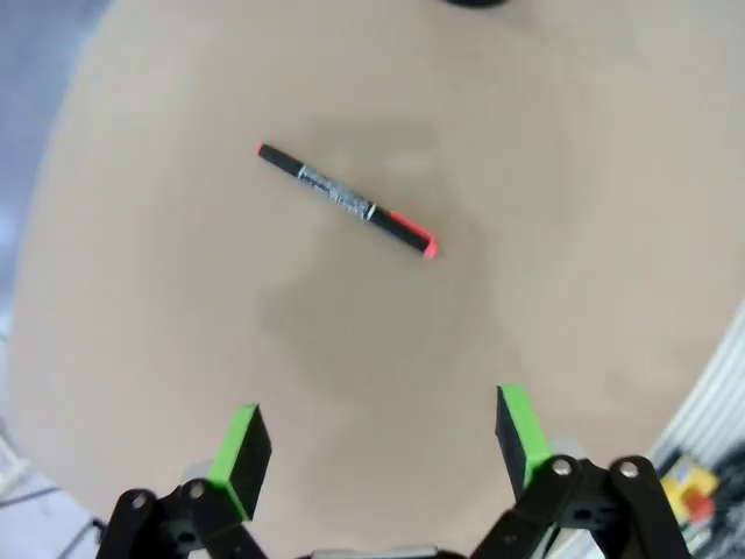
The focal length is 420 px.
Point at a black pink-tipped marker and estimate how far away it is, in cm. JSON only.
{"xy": [414, 235], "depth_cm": 27.1}
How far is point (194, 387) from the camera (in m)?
0.317
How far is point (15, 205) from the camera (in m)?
0.291
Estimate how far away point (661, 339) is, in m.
0.284
